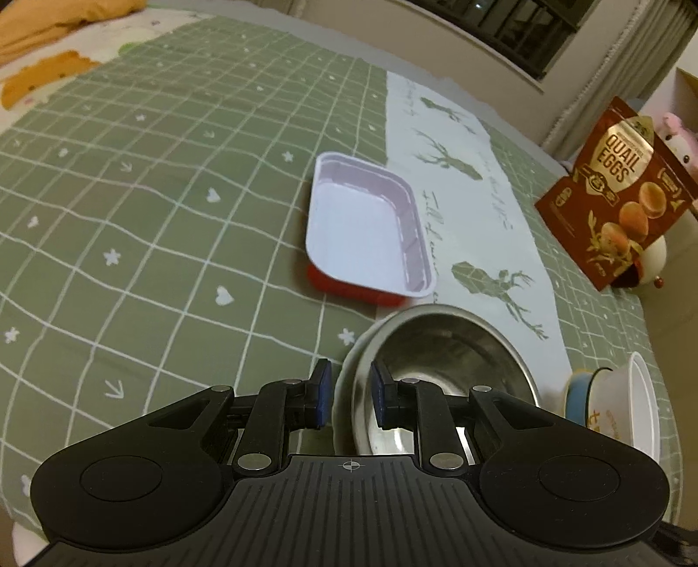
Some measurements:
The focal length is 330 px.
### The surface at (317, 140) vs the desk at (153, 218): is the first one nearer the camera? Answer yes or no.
no

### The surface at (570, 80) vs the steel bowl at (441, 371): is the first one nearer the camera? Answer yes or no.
no

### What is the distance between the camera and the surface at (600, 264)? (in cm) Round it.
The surface at (600, 264) lies at roughly 55 cm from the camera.

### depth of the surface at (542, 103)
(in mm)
The surface at (542, 103) has a depth from the camera of 1637 mm.

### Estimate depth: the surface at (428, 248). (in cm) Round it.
In camera coordinates, the surface at (428, 248) has a depth of 31 cm.

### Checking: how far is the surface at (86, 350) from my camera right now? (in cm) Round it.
The surface at (86, 350) has a depth from the camera of 16 cm.

